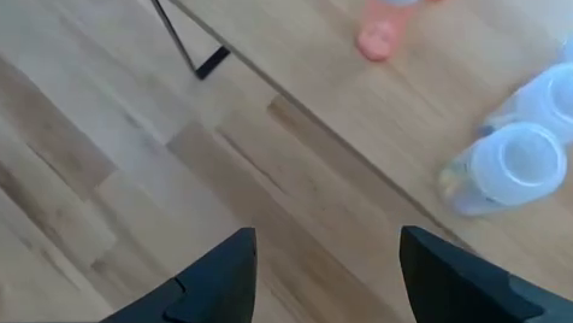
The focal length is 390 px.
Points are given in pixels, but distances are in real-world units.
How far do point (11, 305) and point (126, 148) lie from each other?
0.552 feet

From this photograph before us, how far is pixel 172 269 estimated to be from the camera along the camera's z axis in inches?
13.63

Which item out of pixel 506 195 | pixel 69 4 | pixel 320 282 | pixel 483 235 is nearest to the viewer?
pixel 506 195

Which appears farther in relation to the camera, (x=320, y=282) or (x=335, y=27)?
(x=320, y=282)

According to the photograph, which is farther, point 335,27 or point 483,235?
point 335,27

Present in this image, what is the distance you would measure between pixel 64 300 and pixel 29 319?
0.108 feet

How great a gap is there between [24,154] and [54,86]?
7.3cm

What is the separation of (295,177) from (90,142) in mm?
199

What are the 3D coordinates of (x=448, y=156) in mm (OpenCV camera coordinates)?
(91, -3, 216)

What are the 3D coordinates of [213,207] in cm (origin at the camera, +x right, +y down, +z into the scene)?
(-6.6, 4.3, 36.0)

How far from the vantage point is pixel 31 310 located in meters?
0.340

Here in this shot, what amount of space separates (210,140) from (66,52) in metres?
0.178

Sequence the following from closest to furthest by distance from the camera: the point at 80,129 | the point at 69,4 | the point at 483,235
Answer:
the point at 483,235 < the point at 80,129 < the point at 69,4

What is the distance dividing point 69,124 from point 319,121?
279 millimetres

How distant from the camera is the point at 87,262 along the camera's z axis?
1.147 ft

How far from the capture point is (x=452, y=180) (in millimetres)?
195

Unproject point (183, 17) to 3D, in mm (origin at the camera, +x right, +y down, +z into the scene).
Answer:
(-106, -149, 411)

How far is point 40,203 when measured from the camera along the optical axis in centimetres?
36.5

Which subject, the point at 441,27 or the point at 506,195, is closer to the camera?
the point at 506,195

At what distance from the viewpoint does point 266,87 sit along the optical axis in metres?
0.390

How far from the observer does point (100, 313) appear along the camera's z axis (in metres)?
0.338

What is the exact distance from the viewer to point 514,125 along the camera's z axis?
0.155 m

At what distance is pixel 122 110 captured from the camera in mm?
387
